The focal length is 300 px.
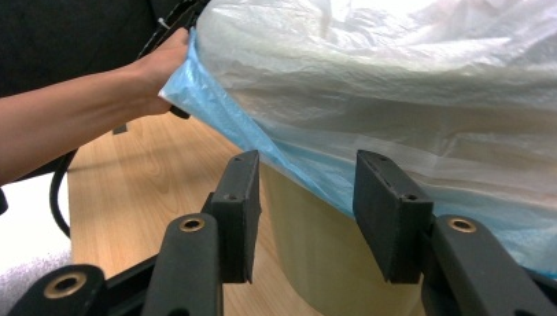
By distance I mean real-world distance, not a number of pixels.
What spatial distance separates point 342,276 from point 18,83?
114.2 cm

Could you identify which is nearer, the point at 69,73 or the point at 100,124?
the point at 100,124

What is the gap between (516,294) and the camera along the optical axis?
0.157 ft

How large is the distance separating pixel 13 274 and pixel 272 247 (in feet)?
3.806

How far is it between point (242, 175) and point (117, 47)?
3.740 ft

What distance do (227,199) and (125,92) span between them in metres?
0.250

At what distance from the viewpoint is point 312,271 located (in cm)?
19.7

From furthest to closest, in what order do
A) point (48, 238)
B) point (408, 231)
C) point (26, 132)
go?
point (48, 238) > point (26, 132) > point (408, 231)

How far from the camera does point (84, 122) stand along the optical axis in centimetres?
27.5

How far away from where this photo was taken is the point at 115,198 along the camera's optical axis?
342 mm

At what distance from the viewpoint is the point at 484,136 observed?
4.07 inches

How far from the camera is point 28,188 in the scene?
1138 mm

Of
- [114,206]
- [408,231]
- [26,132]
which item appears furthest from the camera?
[114,206]

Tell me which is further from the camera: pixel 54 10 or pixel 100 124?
pixel 54 10

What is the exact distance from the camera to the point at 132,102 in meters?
0.284

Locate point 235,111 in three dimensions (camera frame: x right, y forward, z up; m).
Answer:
(-0.019, 0.131, 0.020)

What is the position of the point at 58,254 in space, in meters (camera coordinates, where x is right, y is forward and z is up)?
(-0.766, 1.040, -0.337)

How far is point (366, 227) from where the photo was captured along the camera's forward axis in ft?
0.295

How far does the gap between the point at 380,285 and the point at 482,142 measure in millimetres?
98

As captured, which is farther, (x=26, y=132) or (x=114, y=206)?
(x=114, y=206)

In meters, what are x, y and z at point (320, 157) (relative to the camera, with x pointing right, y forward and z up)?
(0.016, 0.111, 0.000)

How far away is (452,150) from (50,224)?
134.7 centimetres

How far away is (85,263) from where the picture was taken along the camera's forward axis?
271mm
